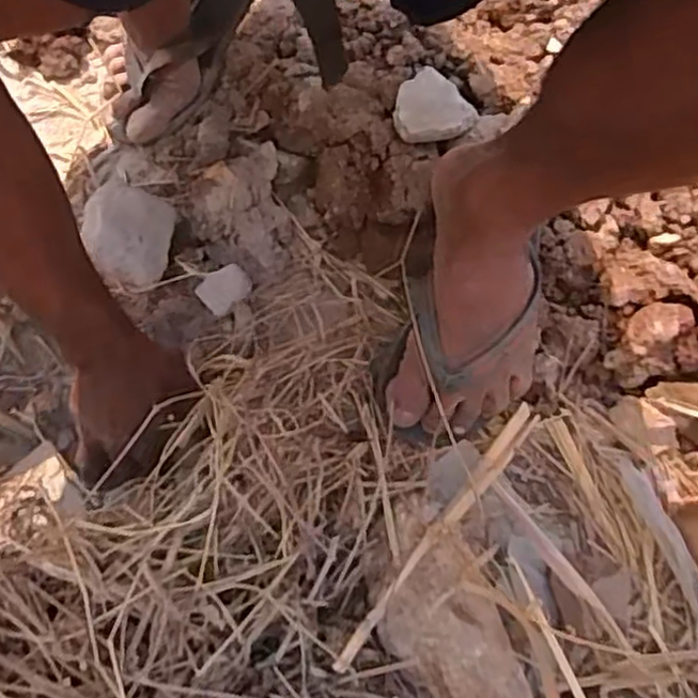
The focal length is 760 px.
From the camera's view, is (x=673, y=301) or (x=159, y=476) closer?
(x=159, y=476)

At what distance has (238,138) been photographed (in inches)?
26.35

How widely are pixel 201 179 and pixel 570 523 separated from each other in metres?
0.398

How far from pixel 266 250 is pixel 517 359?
0.224 m

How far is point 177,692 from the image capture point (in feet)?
1.580

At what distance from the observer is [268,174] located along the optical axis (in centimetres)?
65.0

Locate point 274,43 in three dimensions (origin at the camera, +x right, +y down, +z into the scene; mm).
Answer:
(-73, -297, 694)

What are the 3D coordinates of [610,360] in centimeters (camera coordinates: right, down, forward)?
(20.1, 0.3, 61.3)

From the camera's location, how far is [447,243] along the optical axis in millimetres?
569

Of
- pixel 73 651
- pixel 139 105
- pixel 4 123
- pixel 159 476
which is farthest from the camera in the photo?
pixel 139 105

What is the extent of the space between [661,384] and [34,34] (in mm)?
631

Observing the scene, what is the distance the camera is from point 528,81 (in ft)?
2.215

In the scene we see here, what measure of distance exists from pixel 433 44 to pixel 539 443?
1.198 ft

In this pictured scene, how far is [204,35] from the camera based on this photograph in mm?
626

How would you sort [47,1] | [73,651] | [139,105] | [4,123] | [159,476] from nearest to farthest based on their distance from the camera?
[4,123]
[73,651]
[159,476]
[47,1]
[139,105]

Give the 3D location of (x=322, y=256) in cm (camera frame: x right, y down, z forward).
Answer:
(-2.4, -8.4, 64.7)

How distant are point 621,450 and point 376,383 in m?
0.194

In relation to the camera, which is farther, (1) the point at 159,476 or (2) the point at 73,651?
(1) the point at 159,476

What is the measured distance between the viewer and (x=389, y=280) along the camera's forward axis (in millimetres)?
649

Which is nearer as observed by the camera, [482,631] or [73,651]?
[73,651]

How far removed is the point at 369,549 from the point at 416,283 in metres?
0.189

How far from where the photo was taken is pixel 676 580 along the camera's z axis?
0.612 meters

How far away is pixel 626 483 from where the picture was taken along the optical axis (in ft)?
2.021
